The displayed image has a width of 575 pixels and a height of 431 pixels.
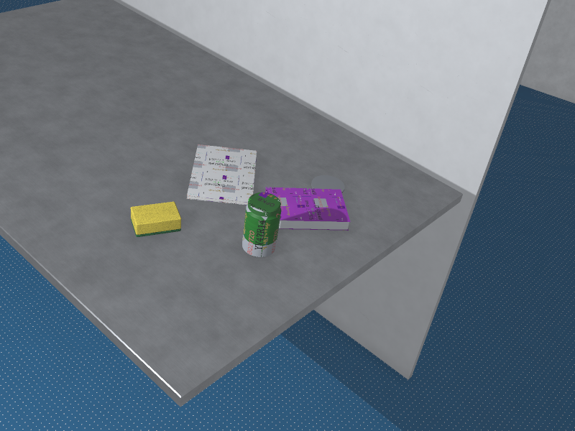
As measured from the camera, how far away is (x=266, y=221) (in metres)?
1.402

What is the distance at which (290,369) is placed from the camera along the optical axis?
2.279 metres

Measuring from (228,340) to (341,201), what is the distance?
1.656 ft

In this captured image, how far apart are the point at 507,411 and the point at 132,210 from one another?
148.0 cm

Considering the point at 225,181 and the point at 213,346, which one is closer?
the point at 213,346

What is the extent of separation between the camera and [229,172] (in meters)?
1.692

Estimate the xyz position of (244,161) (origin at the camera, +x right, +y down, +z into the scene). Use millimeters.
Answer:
(-110, -138, 1738)

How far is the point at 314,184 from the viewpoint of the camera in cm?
170.7

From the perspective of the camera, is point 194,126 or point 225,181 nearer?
point 225,181

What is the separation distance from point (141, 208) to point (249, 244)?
0.255 meters

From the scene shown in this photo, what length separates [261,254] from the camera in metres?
1.458

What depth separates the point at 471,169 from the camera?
1.801 m

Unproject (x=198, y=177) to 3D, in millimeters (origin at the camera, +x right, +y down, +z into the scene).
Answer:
(-218, -93, 1659)

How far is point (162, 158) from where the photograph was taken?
5.646 feet

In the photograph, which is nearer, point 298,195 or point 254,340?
point 254,340

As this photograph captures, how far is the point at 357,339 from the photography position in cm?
240.7

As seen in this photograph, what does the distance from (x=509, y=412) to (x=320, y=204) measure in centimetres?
115.1
